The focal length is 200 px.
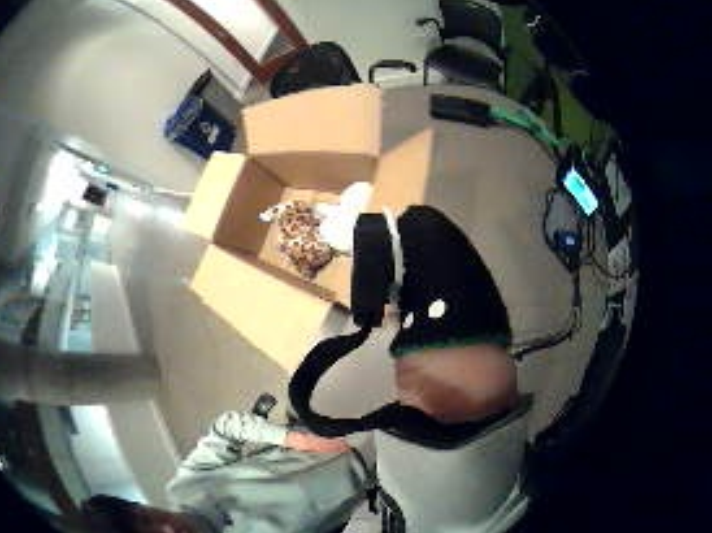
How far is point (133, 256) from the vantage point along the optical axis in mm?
1905

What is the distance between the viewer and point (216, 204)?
1.115ft

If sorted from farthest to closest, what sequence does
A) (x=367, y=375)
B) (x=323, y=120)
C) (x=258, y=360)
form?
(x=258, y=360) > (x=367, y=375) > (x=323, y=120)

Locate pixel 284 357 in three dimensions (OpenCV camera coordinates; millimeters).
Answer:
(-90, 126, 250)

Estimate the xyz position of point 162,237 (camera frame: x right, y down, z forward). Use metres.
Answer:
(-2.475, -0.349, 1.802)

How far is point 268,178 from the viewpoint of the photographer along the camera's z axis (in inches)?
16.71

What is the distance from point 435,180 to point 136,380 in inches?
123.20

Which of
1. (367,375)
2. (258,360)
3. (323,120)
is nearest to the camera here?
(323,120)

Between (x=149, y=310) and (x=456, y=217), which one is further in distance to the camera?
(x=149, y=310)

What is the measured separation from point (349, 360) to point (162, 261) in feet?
8.890

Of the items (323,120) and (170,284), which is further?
(170,284)

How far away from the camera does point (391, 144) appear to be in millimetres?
444

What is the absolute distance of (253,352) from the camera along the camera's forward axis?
1.340 m

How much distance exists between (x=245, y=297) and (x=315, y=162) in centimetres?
27.3

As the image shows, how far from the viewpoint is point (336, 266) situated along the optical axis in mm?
419

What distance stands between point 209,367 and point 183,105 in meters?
2.640

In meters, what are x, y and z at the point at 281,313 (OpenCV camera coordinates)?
(-0.099, 0.067, 0.263)

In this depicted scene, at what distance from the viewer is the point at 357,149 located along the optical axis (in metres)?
0.280

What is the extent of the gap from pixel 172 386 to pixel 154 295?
1169 mm

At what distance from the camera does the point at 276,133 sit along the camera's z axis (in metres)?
0.307

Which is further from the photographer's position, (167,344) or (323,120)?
(167,344)

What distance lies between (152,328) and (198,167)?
215.4 centimetres

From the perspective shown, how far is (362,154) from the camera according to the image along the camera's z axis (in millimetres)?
283
